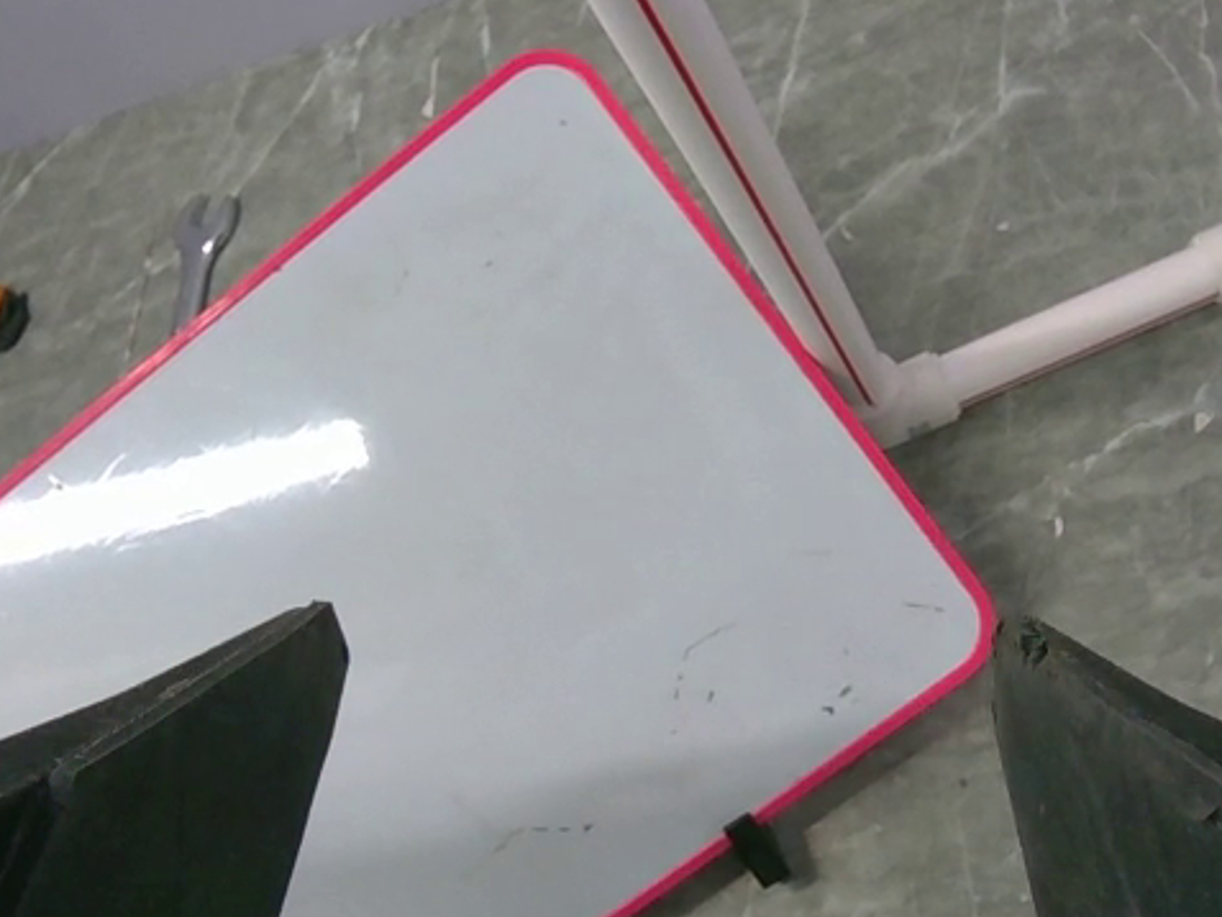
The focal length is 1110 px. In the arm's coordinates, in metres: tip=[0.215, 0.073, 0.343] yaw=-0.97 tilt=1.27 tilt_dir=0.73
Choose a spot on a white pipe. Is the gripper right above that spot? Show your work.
White pipe: at (698, 90)
Spot straight below the gripper: (1004, 830)
Gap right in the picture ≈ -0.026 m
Gap up in the picture ≈ 0.163 m
Picture right, in the arm's axes = (cos(yaw), sin(yaw)) = (cos(-0.97), sin(-0.97)) = (0.565, -0.825)
Picture up, in the arm's axes = (-sin(yaw), cos(yaw)) = (0.825, 0.565)
Move = gap right · picture right + gap up · picture up = -0.026 · (0.565, -0.825) + 0.163 · (0.825, 0.565) = (0.120, 0.114) m
Goal = tip + move = (0.215, 0.073) + (0.120, 0.114) = (0.335, 0.187) m
Distance to move = √(0.120² + 0.114²) = 0.166 m
Lined up (within 0.02 m)? 0.166 ≥ 0.02, so no
